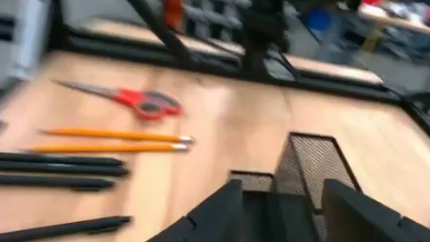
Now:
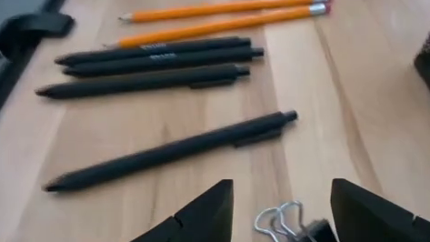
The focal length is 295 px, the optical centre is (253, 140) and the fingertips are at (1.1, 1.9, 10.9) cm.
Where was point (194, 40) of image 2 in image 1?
[85, 156]
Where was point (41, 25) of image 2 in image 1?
out of view
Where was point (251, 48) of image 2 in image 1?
[121, 168]
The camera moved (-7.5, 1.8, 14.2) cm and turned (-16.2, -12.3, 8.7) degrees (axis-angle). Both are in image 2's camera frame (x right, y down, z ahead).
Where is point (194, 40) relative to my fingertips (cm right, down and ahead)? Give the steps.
In image 1: (85, 156)
Lens distortion: small
Without the rotation = (85, 156) rotated by (16.2, 12.3, -8.7) degrees = (157, 93)
Shift in y = 93 − 40 = 53 px
Pixels from centre = 93 − 140 = -47 px
Depth = (focal length × move down − pixels from centre × move ahead) / shift = (295 × 1.8 − (-47) × 14.2) / 53 = (531 − (-667.4)) / 53 = 1198.4 / 53 = 22.6 cm
Right of the camera = (x − centre x) × depth / focal length = (194 − 253) × 22.6 / 295 = -4.5 cm
Down from the camera = (y − centre y) × depth / focal length = (40 − 140) × 22.6 / 295 = -7.7 cm
From the fingertips = (right, down, depth) − fingertips = (-4.5, -7.7, 22.6) − (1.1, 1.9, 10.9) = (-5.6, -9.6, 11.7) cm
Between the fingers? no
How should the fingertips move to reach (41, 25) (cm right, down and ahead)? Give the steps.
In image 1: out of view, so can't triangulate
Depth by eye ≈ 23.7 cm
Right of the camera ≈ -17.3 cm
Down from the camera ≈ -9.3 cm
From the fingertips = (right, down, depth) − fingertips = (-17.3, -9.3, 23.7) − (1.1, 1.9, 10.9) = (-18.4, -11.2, 12.8) cm
Between the fingers? no
